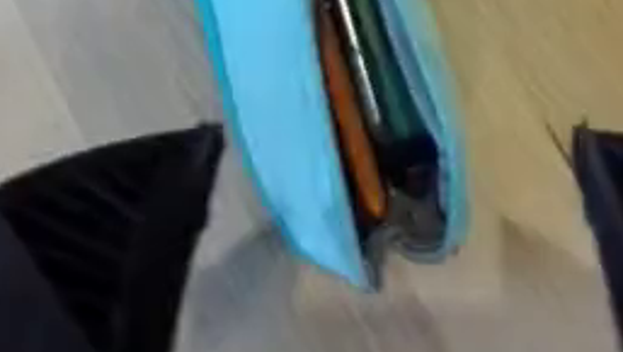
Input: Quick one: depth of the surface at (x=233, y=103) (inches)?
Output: 15.3 inches
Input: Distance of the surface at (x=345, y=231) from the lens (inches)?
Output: 13.3 inches
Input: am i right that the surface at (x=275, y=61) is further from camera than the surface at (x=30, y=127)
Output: no
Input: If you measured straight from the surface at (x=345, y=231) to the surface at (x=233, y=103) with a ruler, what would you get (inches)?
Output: 3.4 inches
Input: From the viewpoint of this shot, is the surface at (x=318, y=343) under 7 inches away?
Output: no
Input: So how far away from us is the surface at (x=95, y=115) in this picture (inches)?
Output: 15.8 inches
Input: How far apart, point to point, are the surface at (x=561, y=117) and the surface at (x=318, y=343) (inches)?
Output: 5.9 inches
